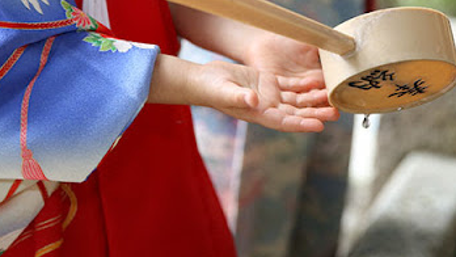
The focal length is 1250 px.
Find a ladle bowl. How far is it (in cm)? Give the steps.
Position in the image: (392, 60)
Edge pixels: (326, 84), (452, 39)
Size in pixels = sqrt((452 - 326)**2 + (84 - 39)**2) = 134 px
Physical size ~ 9.2 cm
Distance = focal length * physical size / size in pixels = 1250 * 9.2 / 134 = 85.8 cm
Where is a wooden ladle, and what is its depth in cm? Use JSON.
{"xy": [347, 50], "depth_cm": 85.4}
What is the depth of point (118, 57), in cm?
85.2
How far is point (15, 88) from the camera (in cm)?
84.1
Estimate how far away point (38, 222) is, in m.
0.89
